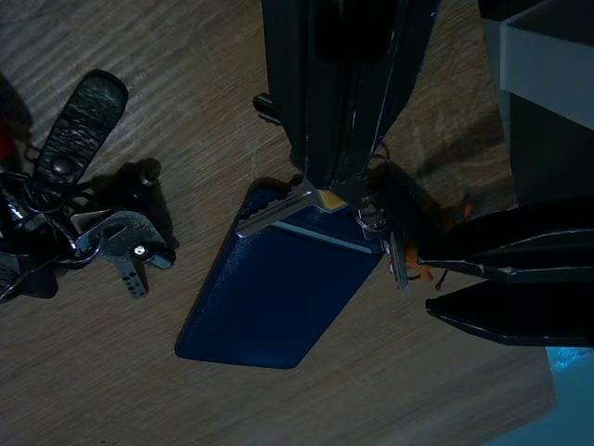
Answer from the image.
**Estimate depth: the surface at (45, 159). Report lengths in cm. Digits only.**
11.8

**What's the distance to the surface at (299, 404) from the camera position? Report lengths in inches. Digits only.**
9.6

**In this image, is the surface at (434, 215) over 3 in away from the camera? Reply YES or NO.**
YES

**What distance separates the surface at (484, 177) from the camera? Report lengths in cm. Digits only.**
17.6

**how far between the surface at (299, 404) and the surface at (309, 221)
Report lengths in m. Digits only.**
0.147

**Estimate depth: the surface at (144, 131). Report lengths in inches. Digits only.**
4.9

